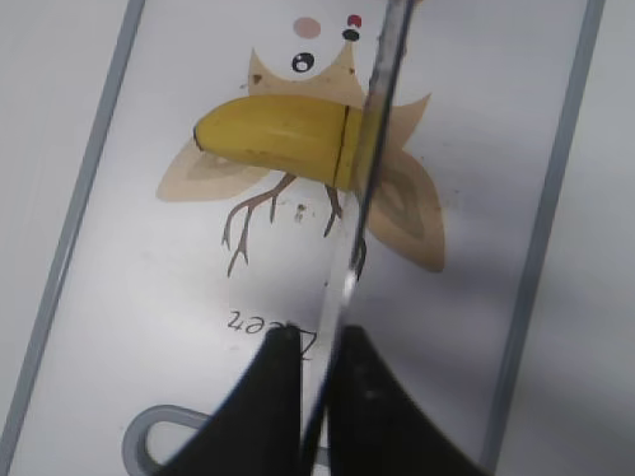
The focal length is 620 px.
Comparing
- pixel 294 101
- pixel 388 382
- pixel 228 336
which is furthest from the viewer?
pixel 228 336

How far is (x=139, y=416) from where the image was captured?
0.964 ft

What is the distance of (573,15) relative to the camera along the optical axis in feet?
0.98

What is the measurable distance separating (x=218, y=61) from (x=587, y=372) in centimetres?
22.6

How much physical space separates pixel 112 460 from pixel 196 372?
0.181 ft

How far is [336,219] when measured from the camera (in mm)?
295

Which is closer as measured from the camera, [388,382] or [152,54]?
[388,382]

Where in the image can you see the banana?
(276, 136)

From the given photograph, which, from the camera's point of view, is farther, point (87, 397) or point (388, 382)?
point (87, 397)

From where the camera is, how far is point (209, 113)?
0.28 meters

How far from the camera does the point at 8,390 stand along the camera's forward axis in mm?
297

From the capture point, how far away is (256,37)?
297 millimetres

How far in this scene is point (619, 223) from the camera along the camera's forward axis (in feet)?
0.99

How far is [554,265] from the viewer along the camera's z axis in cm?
30.0

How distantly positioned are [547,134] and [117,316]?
0.720ft

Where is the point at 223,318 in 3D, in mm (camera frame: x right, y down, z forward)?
(-44, 38, 295)

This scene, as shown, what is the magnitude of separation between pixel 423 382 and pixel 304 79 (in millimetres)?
152

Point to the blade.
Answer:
(384, 113)

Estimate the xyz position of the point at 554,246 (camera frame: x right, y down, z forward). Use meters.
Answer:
(0.111, 0.004, 0.300)
